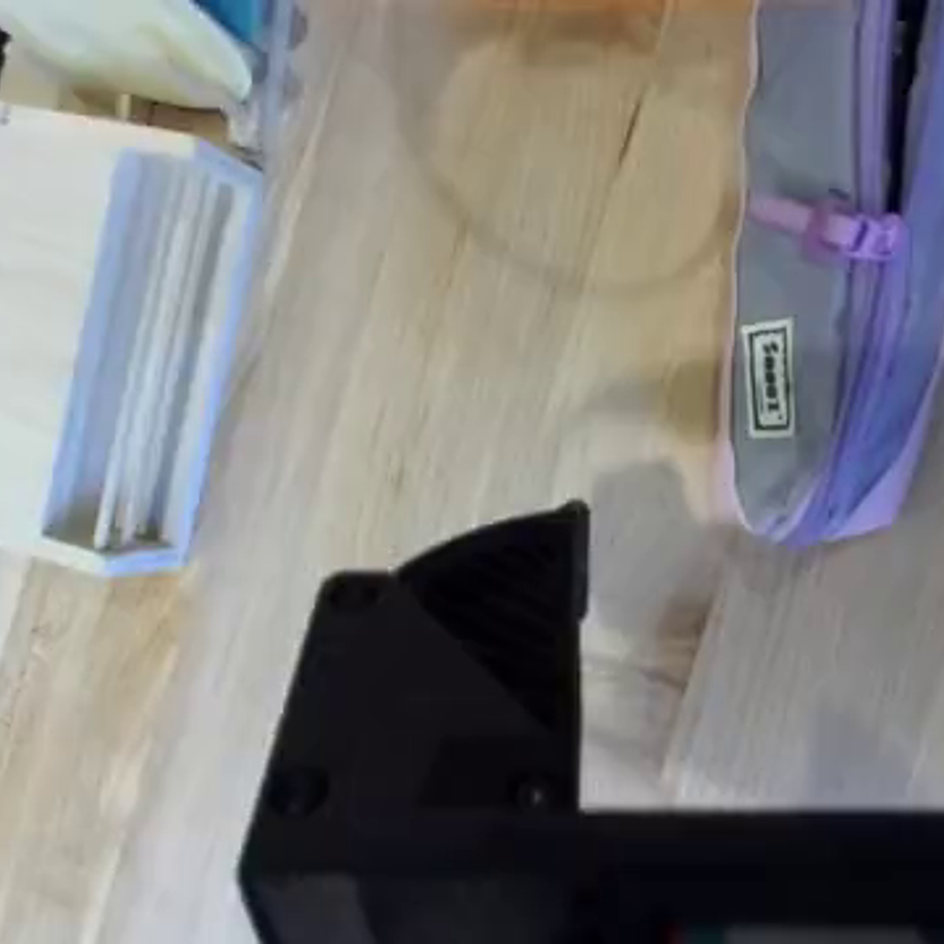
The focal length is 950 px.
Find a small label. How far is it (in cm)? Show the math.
Position in the image: (764, 336)
Endpoints: (766, 324), (772, 436)
Apparent size = √((772 − 766)² + (436 − 324)²) = 112 px
Real size ≈ 3.8 cm
Depth = focal length × real size / apparent size = 950 × 3.8 / 112 = 32.2 cm
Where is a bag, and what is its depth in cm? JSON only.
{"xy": [874, 66], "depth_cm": 27.9}
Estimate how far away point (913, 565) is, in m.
0.372
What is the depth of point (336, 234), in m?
0.428
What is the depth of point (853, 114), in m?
0.282
